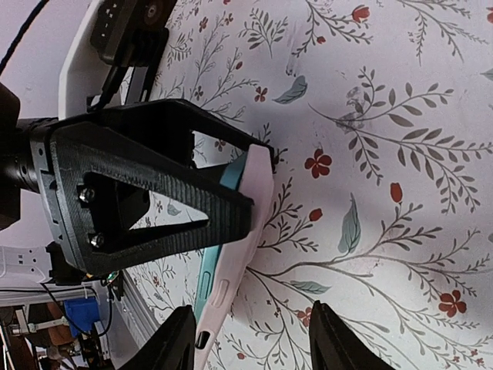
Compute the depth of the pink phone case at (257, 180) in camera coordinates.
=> 100 millimeters
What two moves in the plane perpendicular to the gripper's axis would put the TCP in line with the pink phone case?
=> Right by 3 millimeters; up by 46 millimeters
